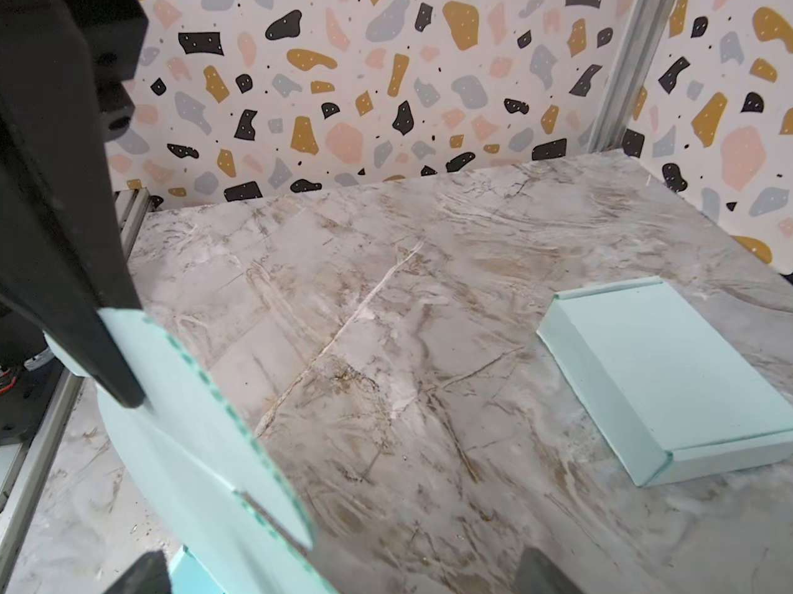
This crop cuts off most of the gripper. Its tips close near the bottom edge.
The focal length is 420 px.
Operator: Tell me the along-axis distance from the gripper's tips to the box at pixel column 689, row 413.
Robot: approx. 0.168m
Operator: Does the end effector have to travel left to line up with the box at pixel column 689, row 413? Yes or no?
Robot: no
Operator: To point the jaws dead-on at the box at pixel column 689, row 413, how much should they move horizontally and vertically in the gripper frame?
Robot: right 0.241m, down 0.087m
